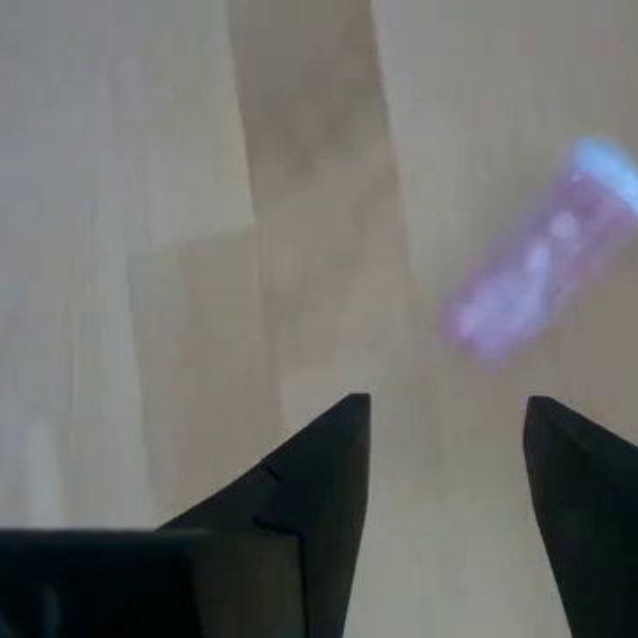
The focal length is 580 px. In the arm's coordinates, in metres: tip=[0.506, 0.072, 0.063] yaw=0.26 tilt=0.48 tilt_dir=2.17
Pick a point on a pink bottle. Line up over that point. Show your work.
Pink bottle: at (544, 252)
Where the gripper would land: (469, 409)
Error right in the image: about 0.024 m
Error up in the image: about 0.046 m
Image right, in the arm's axes = (cos(yaw), sin(yaw)) = (cos(0.26), sin(0.26)) = (0.966, 0.257)
Image up, in the arm's axes = (-sin(yaw), cos(yaw)) = (-0.257, 0.966)
Move = error right * image right + error up * image up = 0.024 * (0.966, 0.257) + 0.046 * (-0.257, 0.966) = (0.011, 0.051) m
Goal = tip + move = (0.506, 0.072) + (0.011, 0.051) = (0.517, 0.123) m
Distance to move = sqrt(0.011^2 + 0.051^2) = 0.052 m
Lined up before the move (within 0.02 m)? 0.052 >= 0.02, so no
